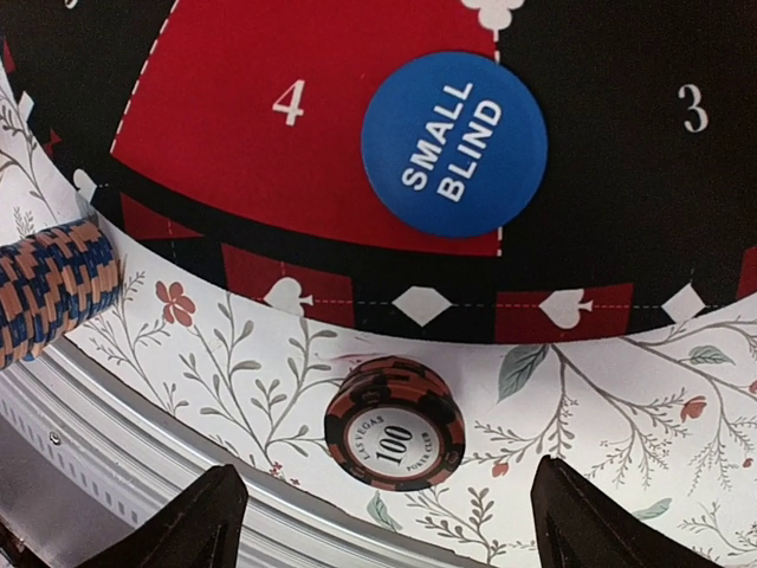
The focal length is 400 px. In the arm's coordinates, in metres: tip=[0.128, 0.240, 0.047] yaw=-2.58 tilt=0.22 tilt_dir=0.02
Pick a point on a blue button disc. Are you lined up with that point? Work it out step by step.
Blue button disc: pixel (455, 129)
Spot straight below the gripper: (395, 451)
Offset right in the picture ≈ 0.013 m
Offset up in the picture ≈ 0.084 m
Picture right, in the arm's axes = (cos(yaw), sin(yaw)) = (cos(-2.58), sin(-2.58)) = (-0.846, -0.533)
Picture up, in the arm's axes = (-sin(yaw), cos(yaw)) = (0.533, -0.846)
Move = offset right * picture right + offset up * picture up = 0.013 * (-0.846, -0.533) + 0.084 * (0.533, -0.846) = (0.034, -0.078) m
Target = tip + move = (0.128, 0.240) + (0.034, -0.078) = (0.162, 0.162) m
Distance to move = sqrt(0.034^2 + (-0.078)^2) = 0.085 m
Lined up (within 0.02 m)? 0.085 >= 0.02, so no
